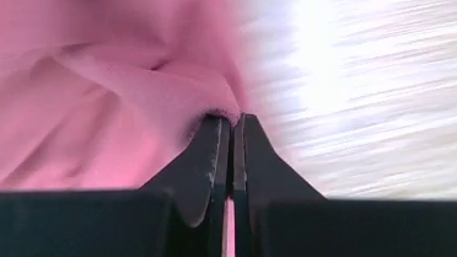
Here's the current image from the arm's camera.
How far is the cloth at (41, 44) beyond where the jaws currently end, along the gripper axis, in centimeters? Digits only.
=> 6.7
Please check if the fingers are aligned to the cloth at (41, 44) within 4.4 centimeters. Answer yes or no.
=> No
